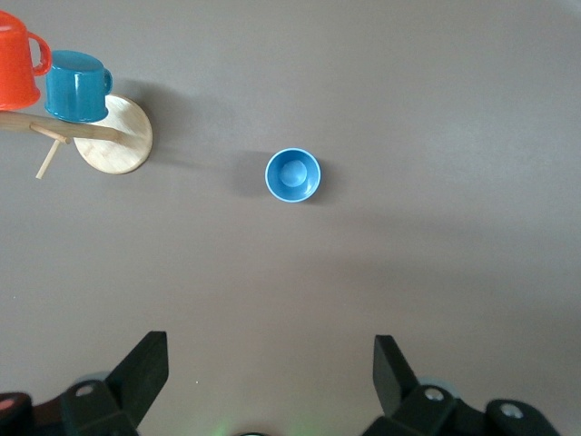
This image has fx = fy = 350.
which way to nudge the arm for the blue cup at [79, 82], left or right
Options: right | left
left

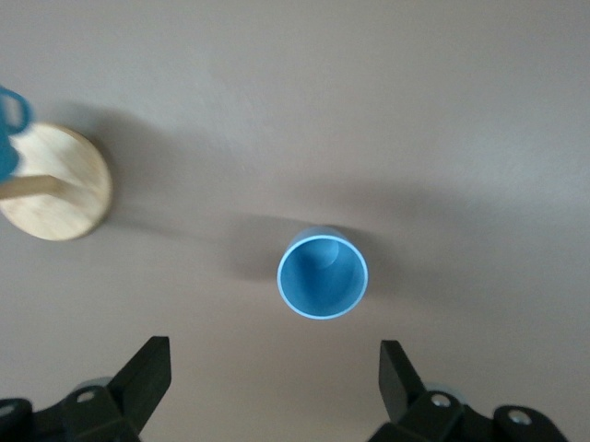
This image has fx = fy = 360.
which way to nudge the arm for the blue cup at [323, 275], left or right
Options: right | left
right

